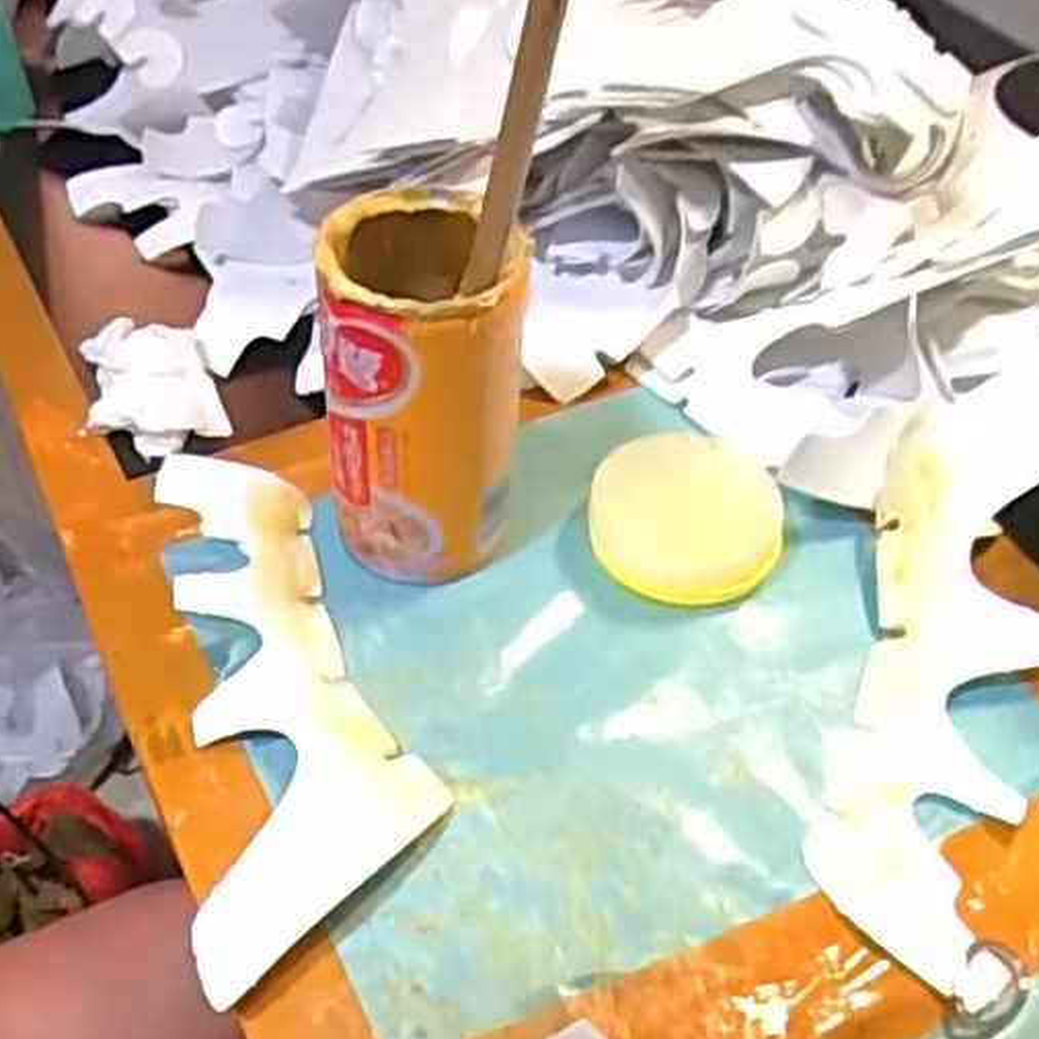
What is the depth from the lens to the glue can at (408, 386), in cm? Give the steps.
Edges: (416, 190), (416, 584)
Real size parallel to the image plane ≈ 13.3 cm
Size in pixels = 584 - 190 = 394 px
Focal length ≈ 1170 px
Distance = focal length · real size / size in pixels = 1170 · 13.3 / 394 = 39.5 cm
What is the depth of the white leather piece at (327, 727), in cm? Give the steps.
Edges: (180, 452), (229, 1013)
Real size parallel to the image plane ≈ 19.0 cm
Size in pixels = √((229 - 180)² + (1013 - 452)²) = 563 px
Distance = focal length · real size / size in pixels = 1170 · 19.0 / 563 = 39.5 cm
